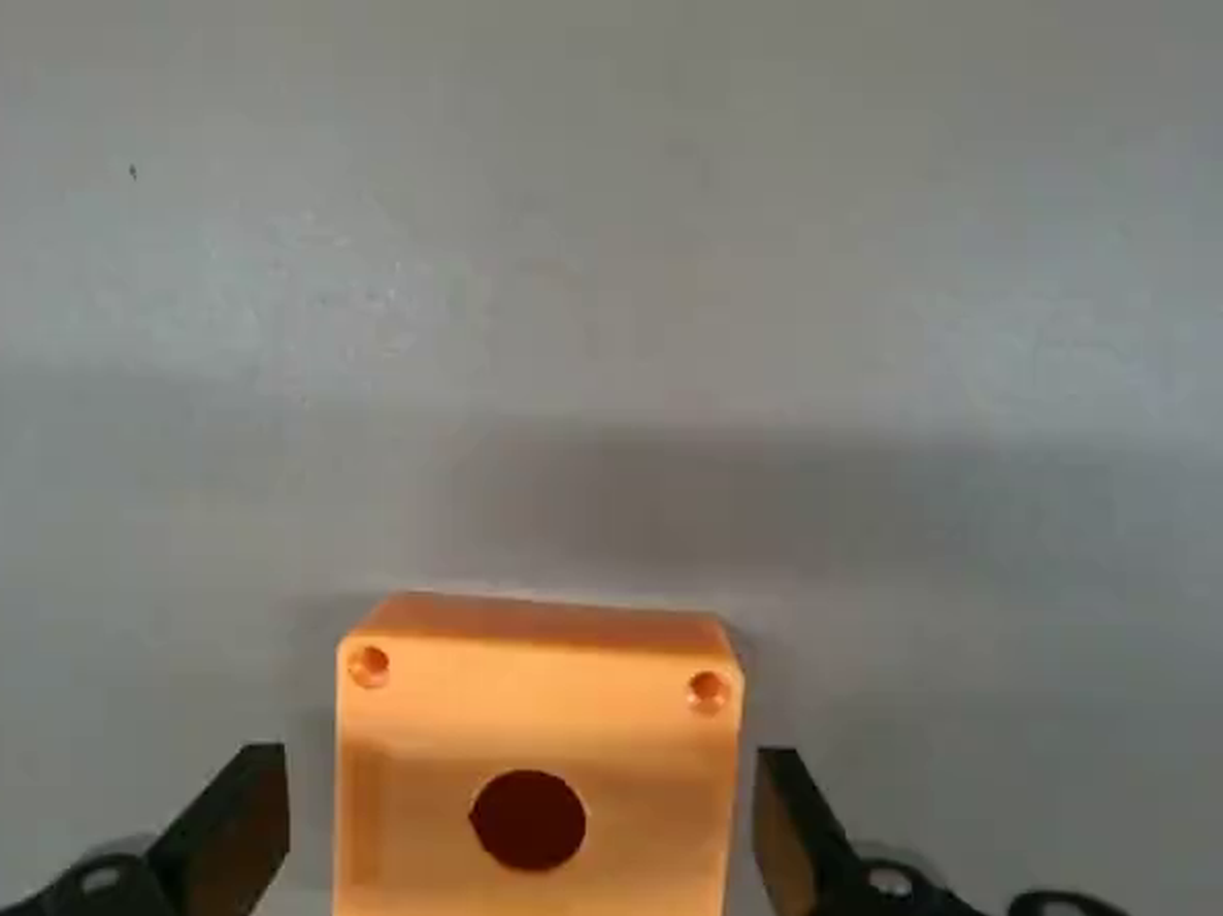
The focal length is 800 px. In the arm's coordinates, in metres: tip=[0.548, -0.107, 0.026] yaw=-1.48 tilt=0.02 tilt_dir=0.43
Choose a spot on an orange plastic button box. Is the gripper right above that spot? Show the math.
Orange plastic button box: pixel (535, 778)
Spot straight below the gripper: (526, 759)
Offset right in the image ≈ 0.002 m
Offset up in the image ≈ -0.003 m
Image right, in the arm's axes = (cos(yaw), sin(yaw)) = (cos(-1.48), sin(-1.48)) = (0.091, -0.996)
Image up, in the arm's axes = (-sin(yaw), cos(yaw)) = (0.996, 0.091)
Move = offset right * image right + offset up * image up = 0.002 * (0.091, -0.996) + (-0.003) * (0.996, 0.091) = (-0.003, -0.002) m
Goal = tip + move = (0.548, -0.107) + (-0.003, -0.002) = (0.545, -0.109) m
Length of the move = sqrt((-0.003)^2 + (-0.002)^2) = 0.004 m
Lined up (within 0.02 m)? 0.004 < 0.02, so yes
